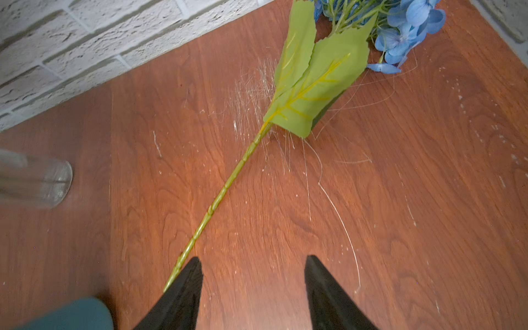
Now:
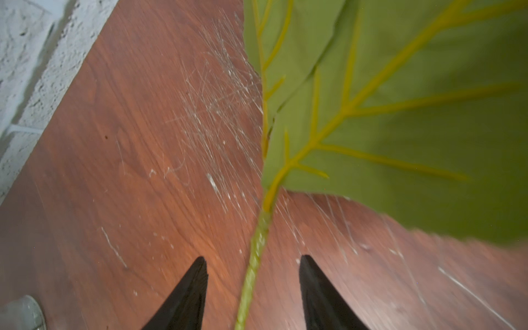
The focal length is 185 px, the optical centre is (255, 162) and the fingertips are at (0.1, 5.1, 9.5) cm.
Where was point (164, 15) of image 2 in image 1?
[241, 44]
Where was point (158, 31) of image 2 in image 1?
[235, 49]
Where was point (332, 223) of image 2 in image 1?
[283, 156]
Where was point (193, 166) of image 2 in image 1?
[227, 115]
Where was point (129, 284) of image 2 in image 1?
[158, 166]
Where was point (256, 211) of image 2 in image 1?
[251, 143]
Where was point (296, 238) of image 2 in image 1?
[265, 160]
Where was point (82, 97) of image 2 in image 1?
[175, 60]
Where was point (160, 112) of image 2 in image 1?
[220, 84]
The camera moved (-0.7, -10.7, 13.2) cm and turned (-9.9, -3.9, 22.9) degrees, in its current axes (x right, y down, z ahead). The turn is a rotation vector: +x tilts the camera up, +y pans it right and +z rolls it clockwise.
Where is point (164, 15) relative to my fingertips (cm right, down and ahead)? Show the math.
Match in image 1: (241, 44)
Lens distortion: small, but non-square pixels can throw off triangulation
Depth: about 16.7 cm
Right of the camera: about -8.2 cm
Down from the camera: about -12.4 cm
From the fingertips = (right, down, depth) - fingertips = (-8.2, -12.4, 16.7) - (0.1, 5.1, 9.5) = (-8.3, -17.5, 7.2) cm
Between the fingers? no
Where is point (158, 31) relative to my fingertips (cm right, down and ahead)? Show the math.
Match in image 1: (235, 49)
Lens distortion: small, but non-square pixels can throw off triangulation
Depth: about 17.1 cm
Right of the camera: about -9.0 cm
Down from the camera: about -11.3 cm
From the fingertips = (right, down, depth) - fingertips = (-9.0, -11.3, 17.1) - (0.1, 5.1, 9.5) = (-9.1, -16.4, 7.6) cm
Between the fingers? no
